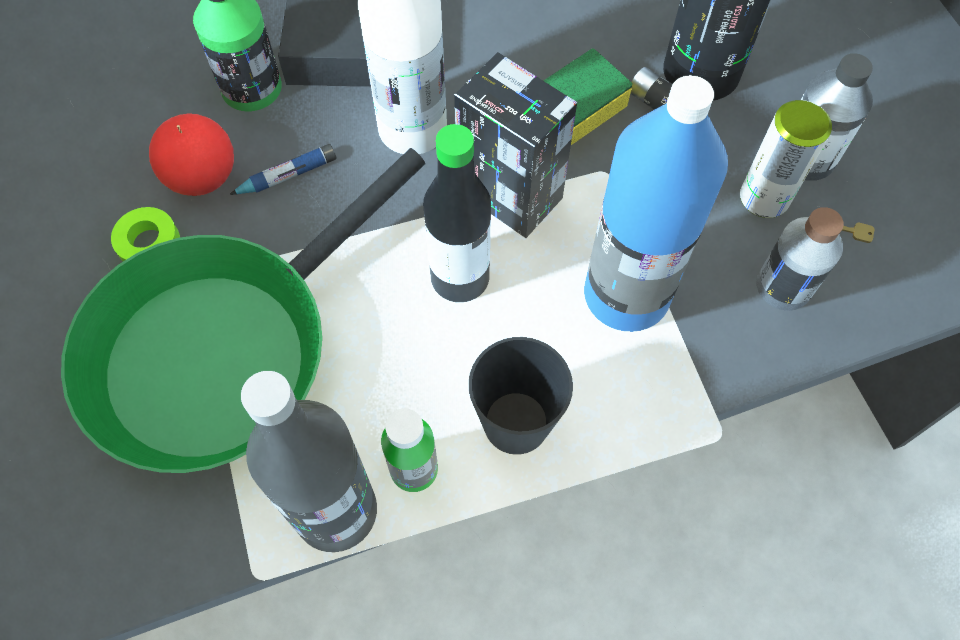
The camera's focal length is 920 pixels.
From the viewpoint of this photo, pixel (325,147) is 981 mm away.
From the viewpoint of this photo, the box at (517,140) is 820 mm away.
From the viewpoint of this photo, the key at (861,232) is 954 mm away.
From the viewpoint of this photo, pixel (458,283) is 885 mm away.
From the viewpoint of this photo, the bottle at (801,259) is 841 mm away.
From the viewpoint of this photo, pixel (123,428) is 861 mm away.
